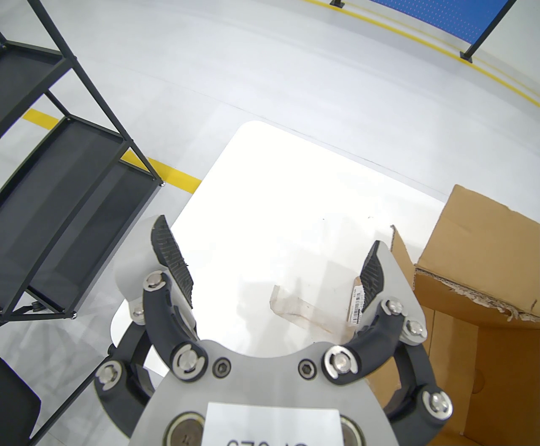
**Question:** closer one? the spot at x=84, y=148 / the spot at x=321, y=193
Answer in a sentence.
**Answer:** Of the spot at x=84, y=148 and the spot at x=321, y=193, the lower depth value goes to the spot at x=321, y=193.

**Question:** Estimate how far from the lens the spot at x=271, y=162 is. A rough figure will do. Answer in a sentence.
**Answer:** From where the picture was taken, the spot at x=271, y=162 is about 0.49 m away.

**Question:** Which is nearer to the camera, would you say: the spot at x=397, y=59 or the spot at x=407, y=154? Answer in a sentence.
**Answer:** When the spot at x=397, y=59 and the spot at x=407, y=154 are compared by distance to the camera, the closer is the spot at x=407, y=154.

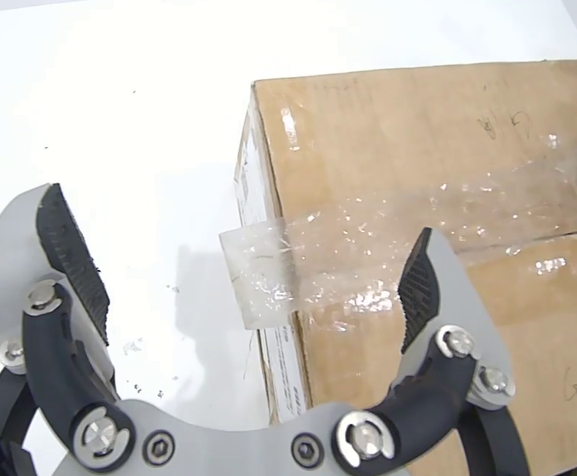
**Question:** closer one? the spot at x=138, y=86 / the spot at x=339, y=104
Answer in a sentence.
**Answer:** Of the spot at x=138, y=86 and the spot at x=339, y=104, the lower depth value goes to the spot at x=339, y=104.

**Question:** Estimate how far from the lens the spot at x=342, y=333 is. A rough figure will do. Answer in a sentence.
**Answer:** From where the picture was taken, the spot at x=342, y=333 is about 0.19 m away.

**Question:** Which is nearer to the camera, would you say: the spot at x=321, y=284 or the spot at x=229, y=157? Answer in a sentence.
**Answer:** When the spot at x=321, y=284 and the spot at x=229, y=157 are compared by distance to the camera, the closer is the spot at x=321, y=284.

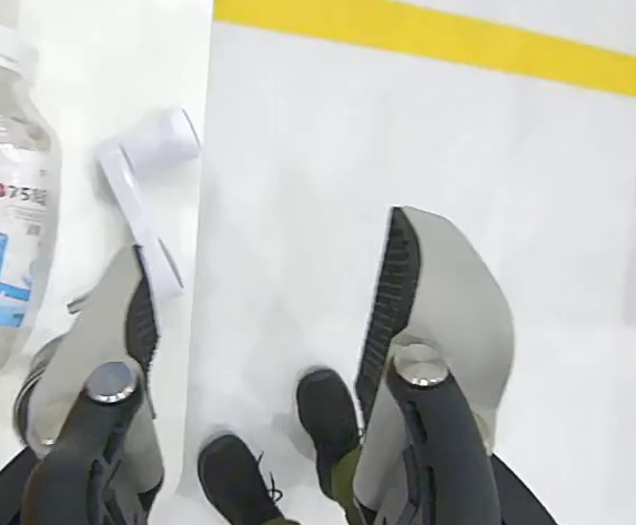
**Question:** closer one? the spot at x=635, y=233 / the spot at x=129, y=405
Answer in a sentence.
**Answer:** Of the spot at x=635, y=233 and the spot at x=129, y=405, the lower depth value goes to the spot at x=129, y=405.

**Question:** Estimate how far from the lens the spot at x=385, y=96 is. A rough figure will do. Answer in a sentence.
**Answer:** From where the picture was taken, the spot at x=385, y=96 is about 1.07 m away.

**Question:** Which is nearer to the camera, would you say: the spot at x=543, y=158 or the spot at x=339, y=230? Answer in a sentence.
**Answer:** When the spot at x=543, y=158 and the spot at x=339, y=230 are compared by distance to the camera, the closer is the spot at x=339, y=230.

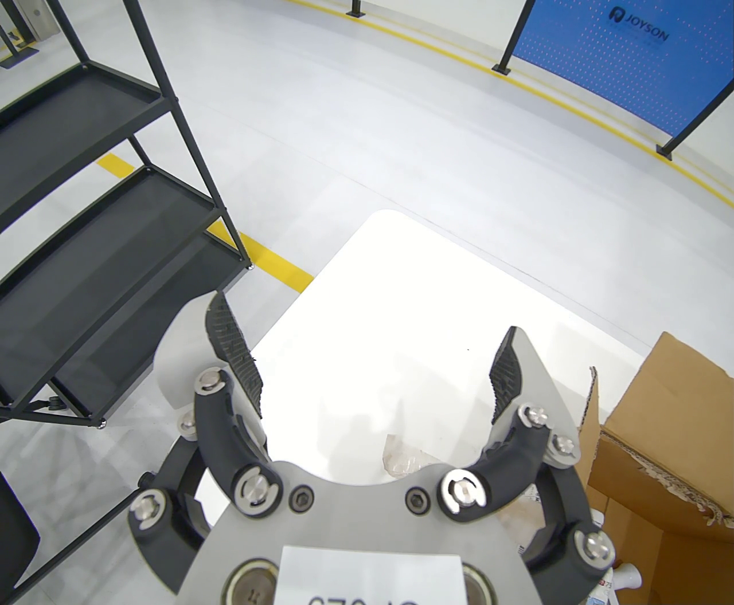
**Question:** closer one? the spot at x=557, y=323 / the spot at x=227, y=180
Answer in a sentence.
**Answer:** Of the spot at x=557, y=323 and the spot at x=227, y=180, the lower depth value goes to the spot at x=557, y=323.

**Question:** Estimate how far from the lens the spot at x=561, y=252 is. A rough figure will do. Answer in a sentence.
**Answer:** From where the picture was taken, the spot at x=561, y=252 is about 1.35 m away.

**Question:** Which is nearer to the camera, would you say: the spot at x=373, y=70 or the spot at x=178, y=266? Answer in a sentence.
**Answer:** When the spot at x=373, y=70 and the spot at x=178, y=266 are compared by distance to the camera, the closer is the spot at x=178, y=266.

